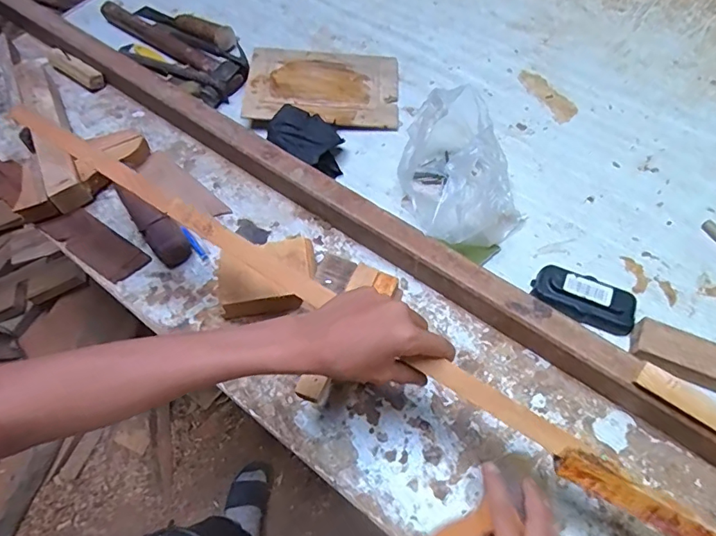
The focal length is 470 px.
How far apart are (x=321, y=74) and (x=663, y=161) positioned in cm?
49.6

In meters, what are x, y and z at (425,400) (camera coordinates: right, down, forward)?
(0.070, 0.137, 0.490)

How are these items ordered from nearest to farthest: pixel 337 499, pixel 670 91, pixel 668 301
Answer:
pixel 668 301 < pixel 670 91 < pixel 337 499

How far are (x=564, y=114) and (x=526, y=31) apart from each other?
19.2cm

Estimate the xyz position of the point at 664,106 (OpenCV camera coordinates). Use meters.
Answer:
(0.450, -0.236, 0.694)

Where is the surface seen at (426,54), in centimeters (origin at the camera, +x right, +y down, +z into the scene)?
(11.0, -34.5, 76.3)

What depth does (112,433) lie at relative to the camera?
1.19 metres

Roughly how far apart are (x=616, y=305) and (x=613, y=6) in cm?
60.2

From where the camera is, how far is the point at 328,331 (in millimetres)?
352

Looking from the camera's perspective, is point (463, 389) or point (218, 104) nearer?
point (463, 389)

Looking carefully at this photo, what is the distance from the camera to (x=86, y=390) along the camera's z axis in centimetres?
29.8

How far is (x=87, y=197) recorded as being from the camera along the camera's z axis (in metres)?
0.62

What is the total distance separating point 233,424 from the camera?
1213 millimetres

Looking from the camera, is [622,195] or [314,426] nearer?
[314,426]

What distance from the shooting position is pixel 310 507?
44.47 inches

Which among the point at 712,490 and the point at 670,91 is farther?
the point at 670,91

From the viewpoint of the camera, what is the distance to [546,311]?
48.5 cm

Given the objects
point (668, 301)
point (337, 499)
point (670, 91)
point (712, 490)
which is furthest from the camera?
point (337, 499)

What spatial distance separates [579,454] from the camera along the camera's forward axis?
35.9 cm

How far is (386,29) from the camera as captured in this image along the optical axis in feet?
2.61

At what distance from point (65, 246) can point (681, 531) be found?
68.9 centimetres

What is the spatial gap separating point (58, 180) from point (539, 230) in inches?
24.13

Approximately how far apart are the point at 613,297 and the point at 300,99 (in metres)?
0.48
